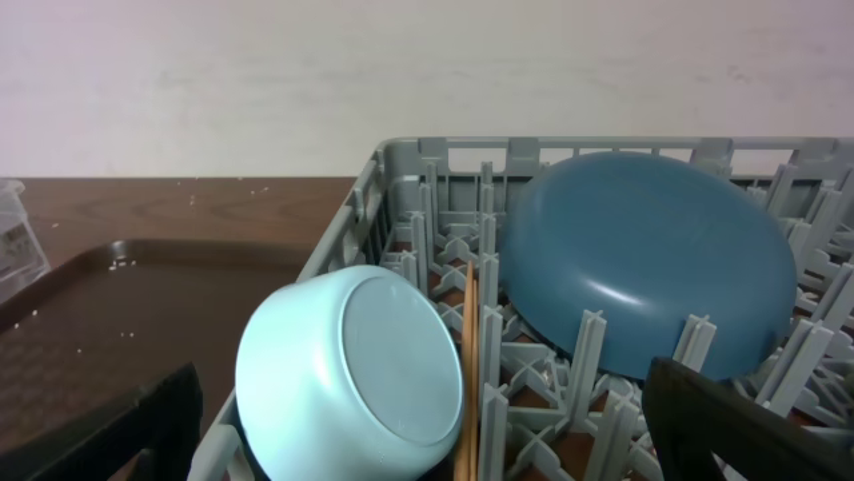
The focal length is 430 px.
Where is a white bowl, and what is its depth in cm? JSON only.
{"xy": [348, 376], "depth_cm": 17.1}
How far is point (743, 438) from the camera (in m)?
0.066
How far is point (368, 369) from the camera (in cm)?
17.9
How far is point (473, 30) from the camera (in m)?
0.523
